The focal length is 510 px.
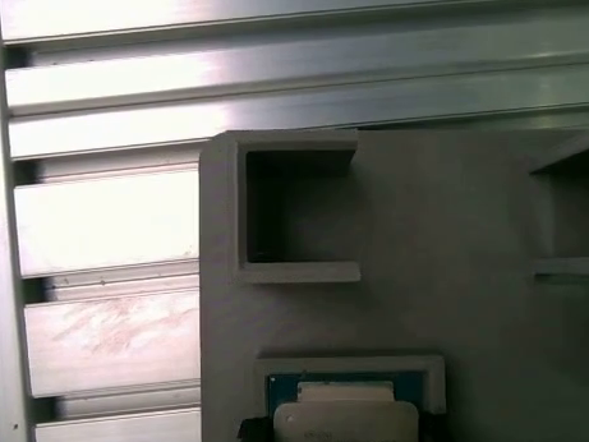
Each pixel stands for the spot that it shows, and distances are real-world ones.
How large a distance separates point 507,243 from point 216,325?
98mm

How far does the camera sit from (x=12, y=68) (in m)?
0.18

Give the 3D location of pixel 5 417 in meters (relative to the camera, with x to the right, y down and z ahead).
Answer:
(-0.096, 0.065, 0.167)

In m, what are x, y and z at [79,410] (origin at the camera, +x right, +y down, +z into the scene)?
(-0.072, 0.064, 0.169)

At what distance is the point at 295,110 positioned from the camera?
17.4 centimetres

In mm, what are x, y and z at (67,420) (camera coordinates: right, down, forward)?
(-76, 67, 168)

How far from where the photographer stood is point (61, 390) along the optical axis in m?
0.17

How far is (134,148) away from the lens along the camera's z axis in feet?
0.57

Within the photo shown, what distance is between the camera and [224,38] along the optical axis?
177 mm

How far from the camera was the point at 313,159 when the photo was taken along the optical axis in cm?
13.9

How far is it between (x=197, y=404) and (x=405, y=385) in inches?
2.70

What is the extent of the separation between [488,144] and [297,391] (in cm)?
10.0

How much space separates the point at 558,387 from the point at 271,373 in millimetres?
94

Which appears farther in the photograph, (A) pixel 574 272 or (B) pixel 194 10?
(B) pixel 194 10

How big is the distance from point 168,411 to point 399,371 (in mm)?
77

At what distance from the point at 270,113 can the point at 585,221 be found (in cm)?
11.1

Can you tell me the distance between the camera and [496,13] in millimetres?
176

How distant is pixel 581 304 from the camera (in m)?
0.16

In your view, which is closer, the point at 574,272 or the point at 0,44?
the point at 574,272

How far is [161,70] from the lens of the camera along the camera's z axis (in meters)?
0.18
